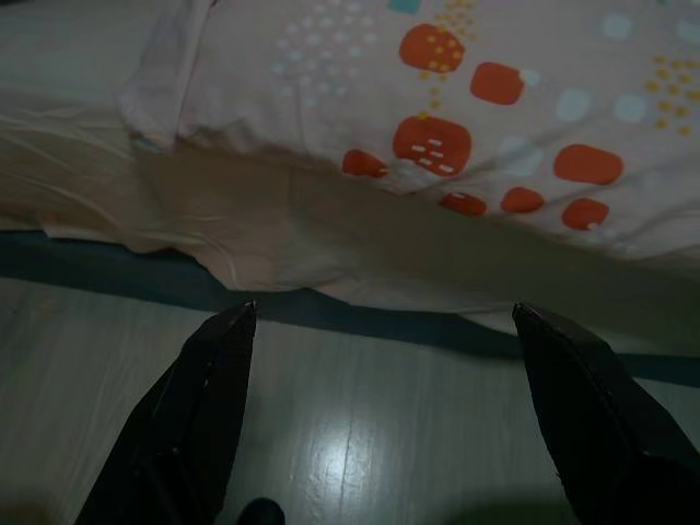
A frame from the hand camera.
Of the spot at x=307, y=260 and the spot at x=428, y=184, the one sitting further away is the spot at x=307, y=260.
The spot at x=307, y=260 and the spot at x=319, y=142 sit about 20 centimeters from each other.
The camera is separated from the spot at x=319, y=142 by 30 centimeters.
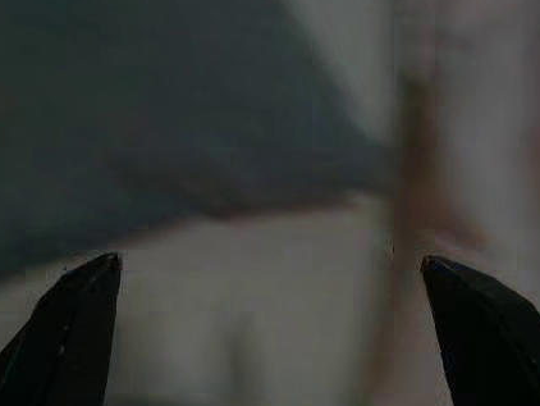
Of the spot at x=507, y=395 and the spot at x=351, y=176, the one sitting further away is the spot at x=351, y=176.
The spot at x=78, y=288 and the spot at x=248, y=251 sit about 21 centimeters from each other.
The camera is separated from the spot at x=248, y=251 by 30 centimeters.
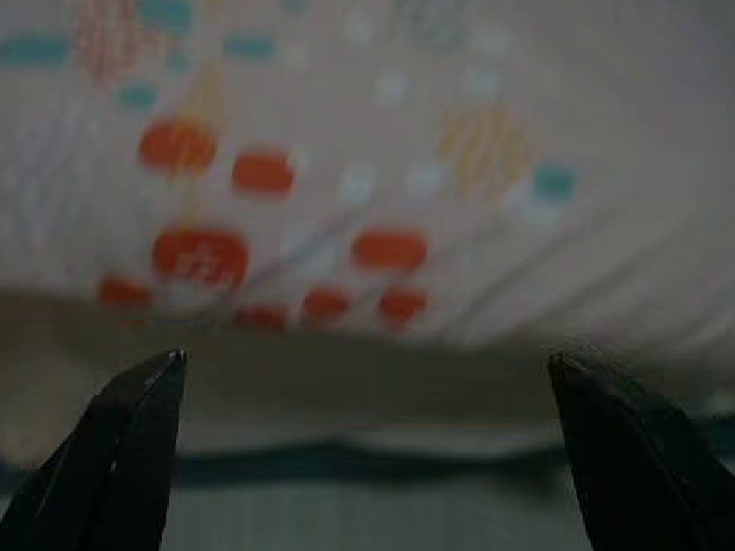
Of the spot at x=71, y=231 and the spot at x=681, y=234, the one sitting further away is the spot at x=681, y=234.
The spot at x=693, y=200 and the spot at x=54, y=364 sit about 42 centimeters from each other.
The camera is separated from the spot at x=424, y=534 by 84 centimeters.
